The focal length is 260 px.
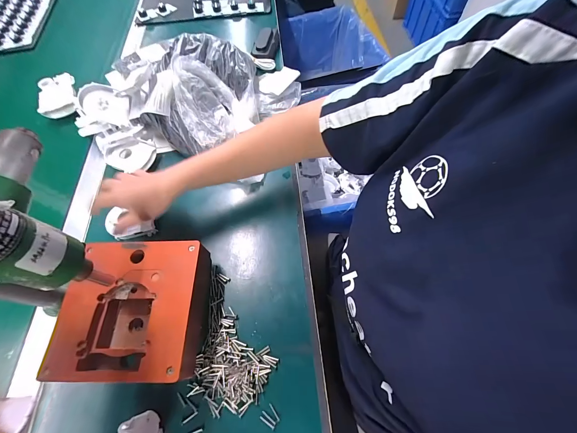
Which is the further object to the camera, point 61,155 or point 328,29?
point 328,29

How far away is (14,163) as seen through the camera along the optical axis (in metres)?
0.195

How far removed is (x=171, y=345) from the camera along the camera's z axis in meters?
0.277

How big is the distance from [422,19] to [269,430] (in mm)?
1843

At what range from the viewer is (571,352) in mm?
136

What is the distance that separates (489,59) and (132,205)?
38.5 cm

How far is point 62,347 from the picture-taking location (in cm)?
27.0

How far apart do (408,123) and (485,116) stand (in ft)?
0.218

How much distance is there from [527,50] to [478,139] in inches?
2.16

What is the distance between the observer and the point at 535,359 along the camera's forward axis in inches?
5.69

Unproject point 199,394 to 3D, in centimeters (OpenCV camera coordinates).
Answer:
(-10.7, 21.3, 31.1)

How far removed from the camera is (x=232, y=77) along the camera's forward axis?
472 mm

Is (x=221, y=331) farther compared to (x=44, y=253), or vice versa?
(x=221, y=331)

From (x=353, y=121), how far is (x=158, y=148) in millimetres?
374

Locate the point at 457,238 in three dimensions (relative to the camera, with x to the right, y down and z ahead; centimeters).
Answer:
(12.4, 1.6, 19.0)

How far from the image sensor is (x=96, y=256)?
32.1cm

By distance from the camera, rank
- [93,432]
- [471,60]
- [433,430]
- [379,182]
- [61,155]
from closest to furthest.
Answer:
[433,430], [471,60], [379,182], [93,432], [61,155]

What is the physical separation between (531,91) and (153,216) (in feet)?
1.250

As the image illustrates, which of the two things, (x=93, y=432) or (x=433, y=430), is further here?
(x=93, y=432)

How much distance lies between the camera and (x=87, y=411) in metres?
0.307

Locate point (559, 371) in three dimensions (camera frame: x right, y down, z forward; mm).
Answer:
(142, 82, 136)

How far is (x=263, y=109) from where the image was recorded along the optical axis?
19.63 inches

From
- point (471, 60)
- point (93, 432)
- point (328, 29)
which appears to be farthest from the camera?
point (328, 29)
